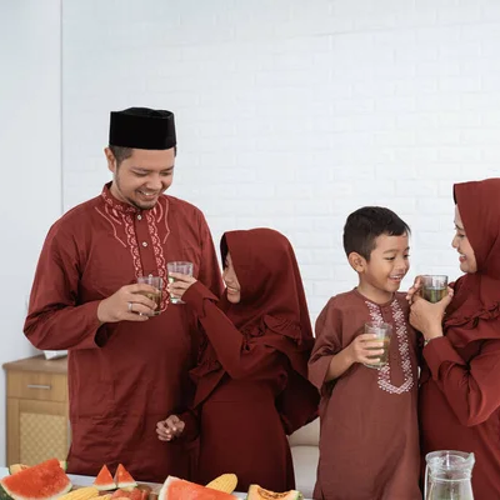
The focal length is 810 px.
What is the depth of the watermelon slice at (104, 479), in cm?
207.8
